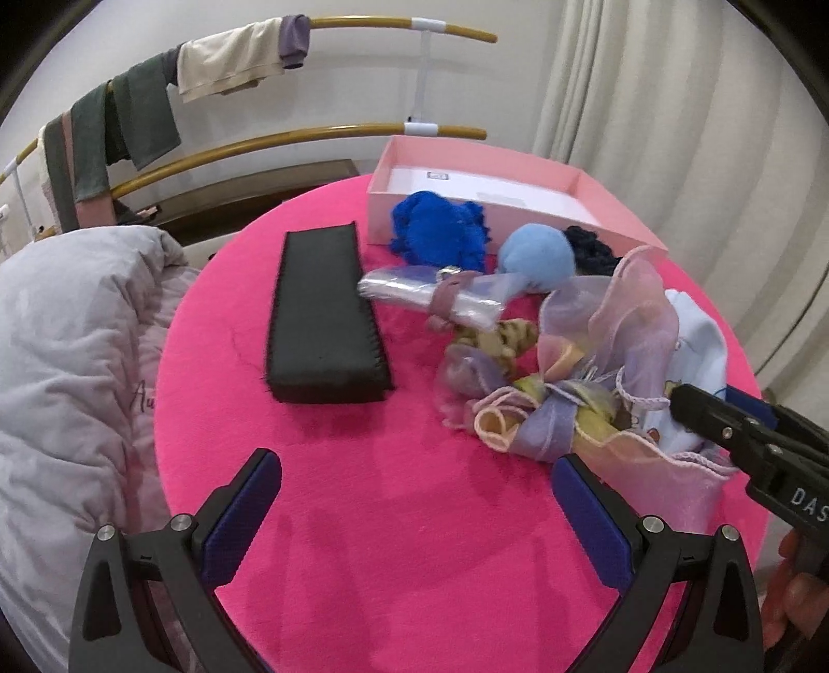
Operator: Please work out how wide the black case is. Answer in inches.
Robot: 2.3
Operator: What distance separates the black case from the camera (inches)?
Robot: 6.2
